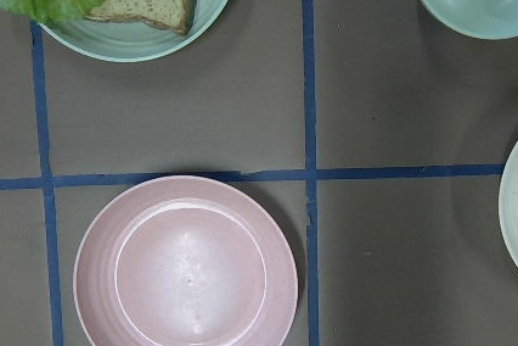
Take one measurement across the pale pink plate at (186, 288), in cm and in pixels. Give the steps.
Real size ≈ 20.6 cm
Opposite edges: (80, 248), (292, 321)
Size in the image = sqrt((292 - 80)^2 + (321 - 248)^2) = 224 px
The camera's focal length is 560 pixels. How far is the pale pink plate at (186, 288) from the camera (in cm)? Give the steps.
Depth = focal length * real size / size in the image = 560 * 20.6 / 224 = 51.5 cm
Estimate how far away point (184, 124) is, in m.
0.512
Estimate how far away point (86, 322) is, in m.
0.521
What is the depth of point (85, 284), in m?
0.522
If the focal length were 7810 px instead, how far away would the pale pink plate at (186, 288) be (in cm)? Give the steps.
Depth = focal length * real size / size in the image = 7810 * 20.6 / 224 = 718.2 cm
